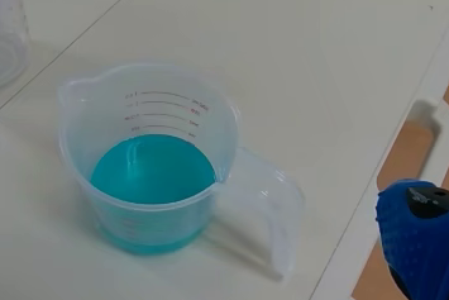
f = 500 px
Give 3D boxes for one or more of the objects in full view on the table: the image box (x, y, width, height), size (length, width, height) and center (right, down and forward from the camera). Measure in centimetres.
- clear plastic measuring cup: [58, 65, 246, 211], [13.5, 9.0, 8.4], [-2.3, 1.4, 29.7] cm

